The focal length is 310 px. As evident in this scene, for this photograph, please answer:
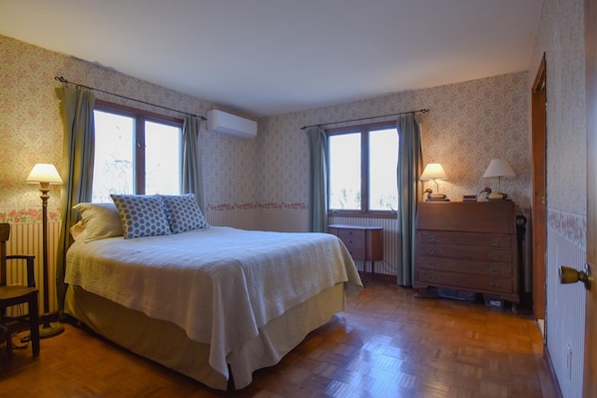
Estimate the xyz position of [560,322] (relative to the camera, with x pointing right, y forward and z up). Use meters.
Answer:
(1.43, 1.75, -0.67)

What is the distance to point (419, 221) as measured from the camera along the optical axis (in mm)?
3497

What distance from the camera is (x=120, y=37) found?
8.34 ft

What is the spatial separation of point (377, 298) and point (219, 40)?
9.73 feet

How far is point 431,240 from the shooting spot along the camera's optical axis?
3.40 meters

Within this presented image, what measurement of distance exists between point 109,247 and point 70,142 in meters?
1.21

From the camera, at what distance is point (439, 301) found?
331 centimetres

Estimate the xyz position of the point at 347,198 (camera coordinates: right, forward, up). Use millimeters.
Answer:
(704, 4499, 16)

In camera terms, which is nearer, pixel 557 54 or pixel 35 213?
pixel 557 54

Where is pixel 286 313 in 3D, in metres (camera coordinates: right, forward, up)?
(-0.09, 2.15, -0.78)

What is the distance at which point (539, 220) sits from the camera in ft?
9.20

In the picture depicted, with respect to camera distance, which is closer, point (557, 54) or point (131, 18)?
point (557, 54)

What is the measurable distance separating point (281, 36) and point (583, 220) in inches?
91.6

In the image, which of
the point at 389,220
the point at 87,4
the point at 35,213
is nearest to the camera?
the point at 87,4

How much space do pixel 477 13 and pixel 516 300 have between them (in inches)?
99.2

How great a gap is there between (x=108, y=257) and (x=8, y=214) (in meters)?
1.10

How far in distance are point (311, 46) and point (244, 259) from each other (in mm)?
1987

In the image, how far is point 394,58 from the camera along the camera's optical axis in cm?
302

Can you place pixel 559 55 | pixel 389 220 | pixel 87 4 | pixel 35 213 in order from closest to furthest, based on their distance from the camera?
1. pixel 559 55
2. pixel 87 4
3. pixel 35 213
4. pixel 389 220

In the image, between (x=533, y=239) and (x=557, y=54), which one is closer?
(x=557, y=54)

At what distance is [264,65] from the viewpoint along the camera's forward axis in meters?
3.14

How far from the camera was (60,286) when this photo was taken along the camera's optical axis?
2731mm

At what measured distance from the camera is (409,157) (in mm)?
3859
